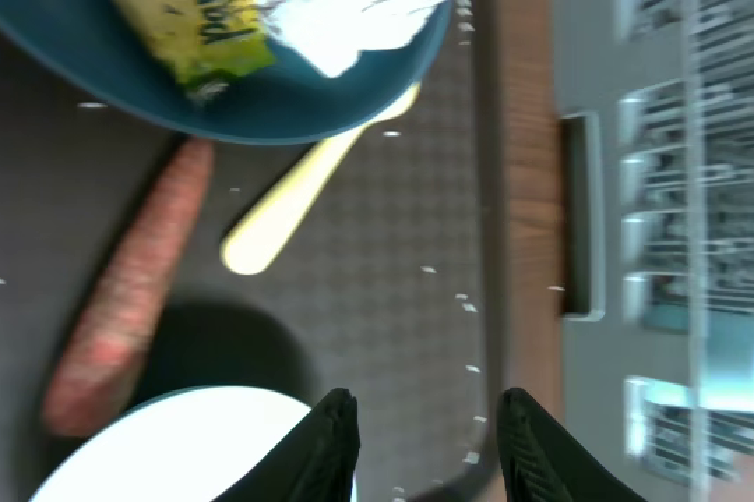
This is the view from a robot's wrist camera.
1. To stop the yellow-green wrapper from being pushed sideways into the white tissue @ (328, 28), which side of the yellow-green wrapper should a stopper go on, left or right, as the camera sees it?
right
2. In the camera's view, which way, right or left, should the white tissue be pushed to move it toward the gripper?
right
